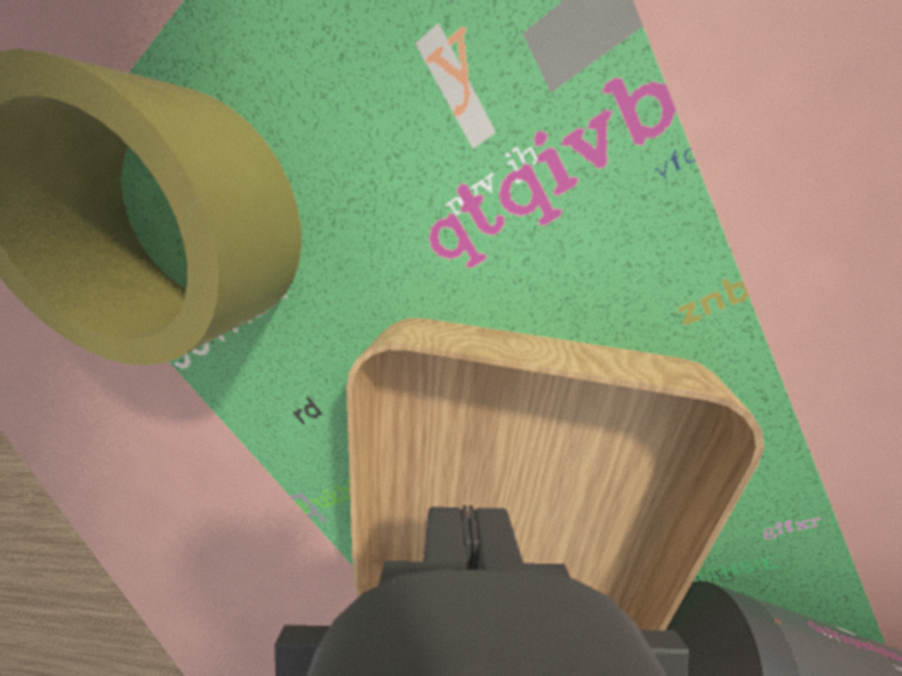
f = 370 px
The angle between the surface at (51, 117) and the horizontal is 90 deg.
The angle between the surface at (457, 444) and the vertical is 90 deg.
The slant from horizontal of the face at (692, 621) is 90 deg.
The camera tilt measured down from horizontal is 64 deg.
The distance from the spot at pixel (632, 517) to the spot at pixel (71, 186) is 283 millimeters.
